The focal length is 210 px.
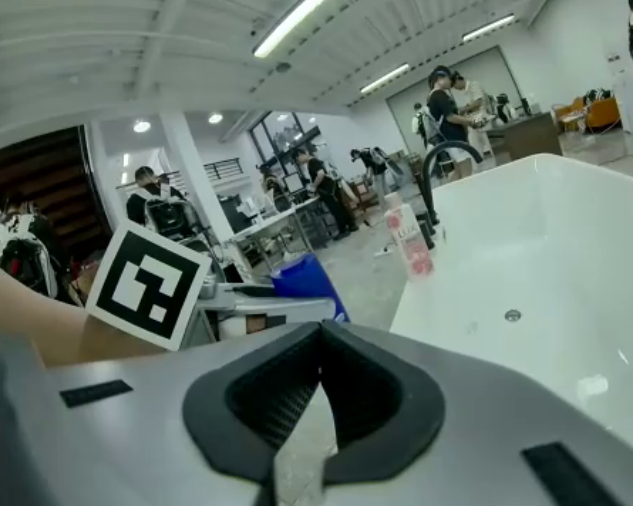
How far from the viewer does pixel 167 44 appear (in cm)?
126.7

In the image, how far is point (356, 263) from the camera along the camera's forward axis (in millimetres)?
2217

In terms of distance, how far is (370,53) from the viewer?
2.866m

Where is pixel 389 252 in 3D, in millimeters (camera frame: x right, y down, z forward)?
(712, 4, 2063)

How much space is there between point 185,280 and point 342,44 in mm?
4013

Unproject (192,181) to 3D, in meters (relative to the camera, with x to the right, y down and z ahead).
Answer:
(-1.374, -0.750, 2.096)

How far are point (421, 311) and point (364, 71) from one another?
5.016m

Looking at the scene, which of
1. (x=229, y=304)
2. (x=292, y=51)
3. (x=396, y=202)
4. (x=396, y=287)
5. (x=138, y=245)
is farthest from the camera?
(x=292, y=51)

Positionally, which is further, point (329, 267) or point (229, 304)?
point (329, 267)

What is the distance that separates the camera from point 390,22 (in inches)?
80.96

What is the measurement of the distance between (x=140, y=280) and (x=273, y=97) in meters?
4.270

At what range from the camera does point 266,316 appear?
0.164 meters

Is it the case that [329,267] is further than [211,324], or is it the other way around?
[329,267]

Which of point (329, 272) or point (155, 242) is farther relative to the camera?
point (329, 272)

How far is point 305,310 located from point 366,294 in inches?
59.03

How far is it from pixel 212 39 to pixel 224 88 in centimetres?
104.8

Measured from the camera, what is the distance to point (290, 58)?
2.314m

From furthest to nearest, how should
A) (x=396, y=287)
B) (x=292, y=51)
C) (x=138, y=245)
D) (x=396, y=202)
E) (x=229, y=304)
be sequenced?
1. (x=292, y=51)
2. (x=396, y=287)
3. (x=396, y=202)
4. (x=229, y=304)
5. (x=138, y=245)

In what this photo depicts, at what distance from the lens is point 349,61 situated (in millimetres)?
2987

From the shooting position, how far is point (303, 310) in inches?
7.10

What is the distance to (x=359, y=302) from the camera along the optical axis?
1572mm

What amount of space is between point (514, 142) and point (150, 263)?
7.373 ft

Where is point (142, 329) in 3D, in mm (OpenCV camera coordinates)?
(-103, 49, 109)
